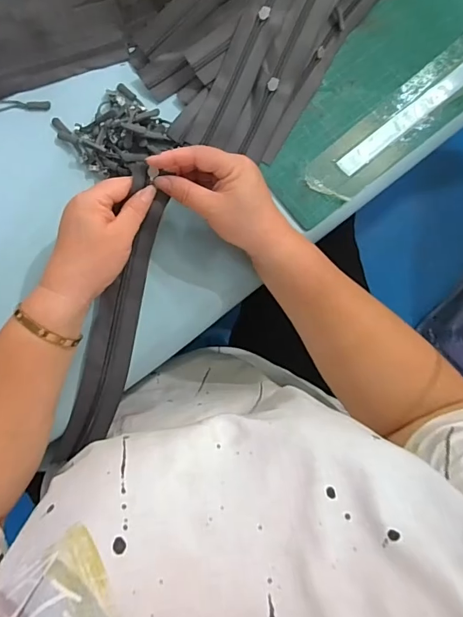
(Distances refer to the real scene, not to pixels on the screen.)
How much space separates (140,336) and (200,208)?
13.4 cm

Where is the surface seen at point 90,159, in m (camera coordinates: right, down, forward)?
(-0.142, -0.151, 0.395)

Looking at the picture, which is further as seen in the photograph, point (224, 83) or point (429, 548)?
point (224, 83)

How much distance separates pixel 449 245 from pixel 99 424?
111.6cm

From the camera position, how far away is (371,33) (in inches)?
16.99

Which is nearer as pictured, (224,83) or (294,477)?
(294,477)

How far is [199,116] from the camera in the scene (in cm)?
40.0

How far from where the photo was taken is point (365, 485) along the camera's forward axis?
0.266m

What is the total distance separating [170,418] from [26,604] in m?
0.218

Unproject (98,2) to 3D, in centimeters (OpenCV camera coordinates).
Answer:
(-13.8, -31.8, 37.4)

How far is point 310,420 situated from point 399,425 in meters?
0.122

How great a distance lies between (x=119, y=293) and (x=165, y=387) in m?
0.143

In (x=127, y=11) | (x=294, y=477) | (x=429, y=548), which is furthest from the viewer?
(x=127, y=11)

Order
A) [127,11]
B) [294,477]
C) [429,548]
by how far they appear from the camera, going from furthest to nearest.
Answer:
[127,11]
[294,477]
[429,548]

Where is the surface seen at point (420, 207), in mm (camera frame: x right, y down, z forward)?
(510, -297, 1205)

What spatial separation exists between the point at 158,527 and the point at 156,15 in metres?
0.439

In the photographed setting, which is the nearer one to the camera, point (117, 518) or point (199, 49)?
point (117, 518)

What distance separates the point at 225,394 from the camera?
0.457 metres

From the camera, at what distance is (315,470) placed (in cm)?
27.5

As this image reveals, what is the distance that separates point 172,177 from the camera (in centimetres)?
35.9

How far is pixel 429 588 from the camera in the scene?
0.232 meters

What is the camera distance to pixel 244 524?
0.877 ft

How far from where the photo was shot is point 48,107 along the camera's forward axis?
398mm
